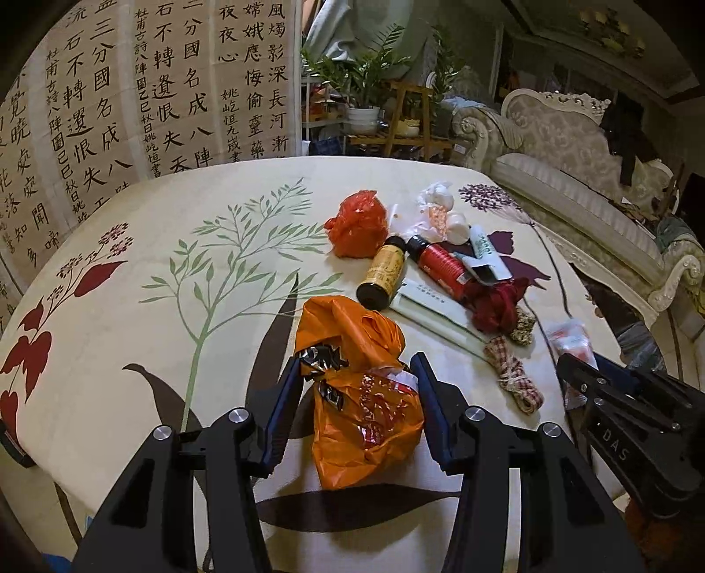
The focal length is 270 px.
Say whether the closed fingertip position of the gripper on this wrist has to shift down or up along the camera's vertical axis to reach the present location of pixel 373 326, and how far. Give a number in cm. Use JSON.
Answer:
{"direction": "up", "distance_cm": 2.2}

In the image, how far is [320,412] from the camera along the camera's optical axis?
0.101 m

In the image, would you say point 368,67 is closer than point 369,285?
No

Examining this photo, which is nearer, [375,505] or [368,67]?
[375,505]

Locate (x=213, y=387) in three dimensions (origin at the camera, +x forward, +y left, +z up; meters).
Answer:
(0.138, 0.084, -0.054)

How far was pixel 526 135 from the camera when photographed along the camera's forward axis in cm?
146.5

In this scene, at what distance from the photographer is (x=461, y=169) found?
43.0 cm

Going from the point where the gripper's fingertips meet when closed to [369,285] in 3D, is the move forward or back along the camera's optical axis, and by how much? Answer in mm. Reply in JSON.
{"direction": "forward", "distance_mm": 45}

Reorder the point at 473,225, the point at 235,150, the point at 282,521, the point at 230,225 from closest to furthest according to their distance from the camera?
the point at 282,521 < the point at 230,225 < the point at 473,225 < the point at 235,150

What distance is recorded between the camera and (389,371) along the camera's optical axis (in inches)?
3.98

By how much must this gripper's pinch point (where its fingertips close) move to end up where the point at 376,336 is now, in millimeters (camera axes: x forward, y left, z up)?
(-18, -9, 18)

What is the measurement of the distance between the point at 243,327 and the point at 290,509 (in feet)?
0.387

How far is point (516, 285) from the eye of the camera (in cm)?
17.7

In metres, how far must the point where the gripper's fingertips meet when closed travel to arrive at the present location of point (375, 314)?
0.031

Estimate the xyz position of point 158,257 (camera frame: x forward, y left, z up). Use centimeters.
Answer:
(22.0, 20.2, 4.0)

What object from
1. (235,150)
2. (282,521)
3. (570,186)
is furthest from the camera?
(570,186)

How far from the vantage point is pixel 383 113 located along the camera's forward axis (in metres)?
1.081

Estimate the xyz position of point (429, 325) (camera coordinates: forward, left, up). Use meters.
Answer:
(0.174, -0.049, -0.020)

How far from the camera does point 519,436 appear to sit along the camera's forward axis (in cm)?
6.6

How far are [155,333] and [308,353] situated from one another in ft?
0.444

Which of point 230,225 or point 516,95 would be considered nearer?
point 230,225

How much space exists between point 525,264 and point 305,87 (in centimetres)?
125.6

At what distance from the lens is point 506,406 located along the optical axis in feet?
0.449

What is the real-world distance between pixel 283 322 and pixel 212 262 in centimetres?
10.1

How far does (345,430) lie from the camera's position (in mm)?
95

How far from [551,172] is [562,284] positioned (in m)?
1.486

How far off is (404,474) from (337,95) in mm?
1783
